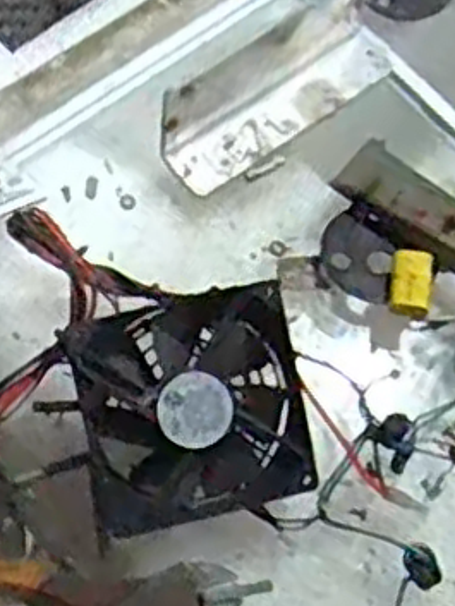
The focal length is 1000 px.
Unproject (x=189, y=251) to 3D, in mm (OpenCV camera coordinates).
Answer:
(-19, -25, 512)

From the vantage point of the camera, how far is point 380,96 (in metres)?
0.55

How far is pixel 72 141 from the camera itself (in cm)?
53.4

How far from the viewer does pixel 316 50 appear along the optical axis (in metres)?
0.56

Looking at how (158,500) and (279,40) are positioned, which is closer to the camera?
(158,500)

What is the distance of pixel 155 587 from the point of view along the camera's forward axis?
420mm

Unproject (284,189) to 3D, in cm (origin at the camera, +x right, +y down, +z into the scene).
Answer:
(2.8, -5.7, 52.8)

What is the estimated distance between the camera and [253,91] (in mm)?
547

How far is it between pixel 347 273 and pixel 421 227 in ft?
0.13

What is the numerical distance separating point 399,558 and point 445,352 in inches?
4.13

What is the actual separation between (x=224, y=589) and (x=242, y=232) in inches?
7.29

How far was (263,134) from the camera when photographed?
53.9 centimetres

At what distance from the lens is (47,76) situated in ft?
1.80

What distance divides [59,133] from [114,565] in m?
0.23

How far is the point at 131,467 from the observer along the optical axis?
435 millimetres

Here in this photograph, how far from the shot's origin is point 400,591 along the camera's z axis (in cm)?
43.7

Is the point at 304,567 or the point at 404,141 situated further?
the point at 404,141

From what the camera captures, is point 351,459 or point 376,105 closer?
point 351,459

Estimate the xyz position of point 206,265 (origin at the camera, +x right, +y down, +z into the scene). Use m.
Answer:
(-0.011, -0.018, 0.509)

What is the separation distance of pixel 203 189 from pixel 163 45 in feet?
0.30

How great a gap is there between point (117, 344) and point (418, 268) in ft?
0.49
